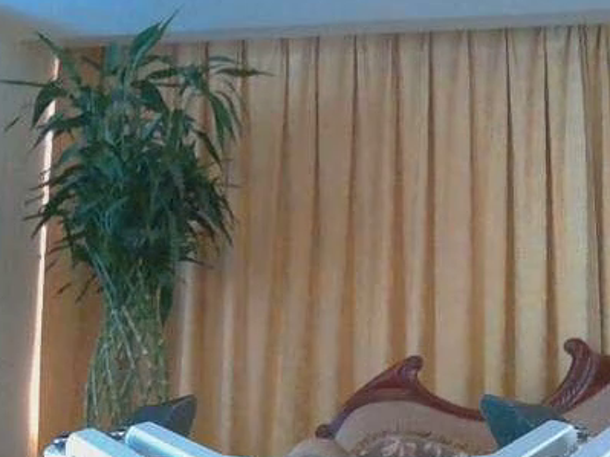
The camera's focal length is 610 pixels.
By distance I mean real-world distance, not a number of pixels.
> Tell me how far it is between point x=496, y=0 and point x=136, y=54.
approximately 1.41 m
> distance from camera to point x=496, y=0?
approximately 2.44 m
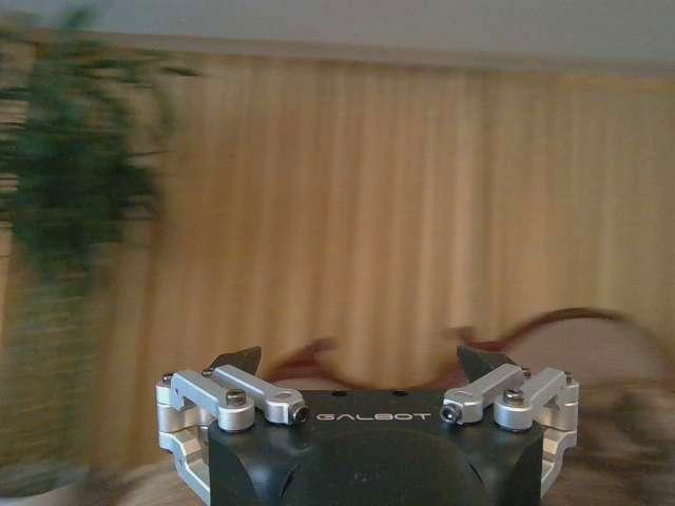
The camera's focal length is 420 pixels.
> Tell me how far it is between point x=49, y=229 and point x=233, y=232.
approximately 0.57 m
> distance from camera to point x=576, y=362?
approximately 1.13 m
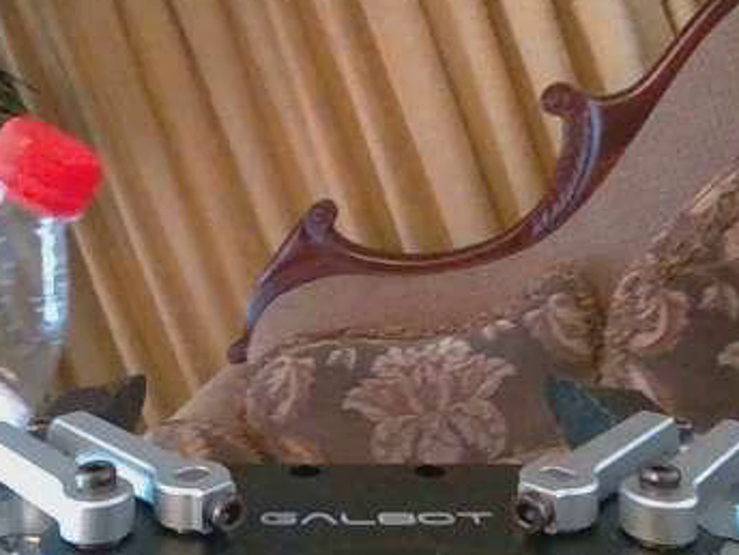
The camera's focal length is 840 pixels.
> Tell me how far it is between point x=628, y=347 and point x=520, y=181.
approximately 0.90 m
> distance from camera to point x=628, y=347?
approximately 1.44 m
